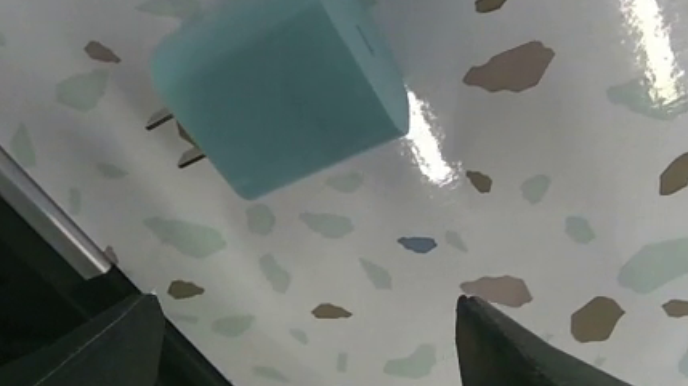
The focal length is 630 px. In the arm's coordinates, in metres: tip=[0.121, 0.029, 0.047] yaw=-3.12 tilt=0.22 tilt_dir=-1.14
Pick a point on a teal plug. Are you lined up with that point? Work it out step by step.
Teal plug: pixel (283, 72)
Going straight down, the gripper lands at: (323, 208)
Error right in the picture ~ -0.005 m
Error up in the picture ~ 0.054 m
Picture right, in the arm's axes = (cos(yaw), sin(yaw)) = (cos(-3.12), sin(-3.12)) = (-1.000, -0.022)
Picture up, in the arm's axes = (-sin(yaw), cos(yaw)) = (0.022, -1.000)
Move = error right * picture right + error up * picture up = -0.005 * (-1.000, -0.022) + 0.054 * (0.022, -1.000) = (0.006, -0.054) m
Goal = tip + move = (0.121, 0.029) + (0.006, -0.054) = (0.127, -0.025) m
Length of the move = sqrt(0.006**2 + (-0.054)**2) = 0.054 m
Lined up (within 0.02 m)? 0.054 >= 0.02, so no
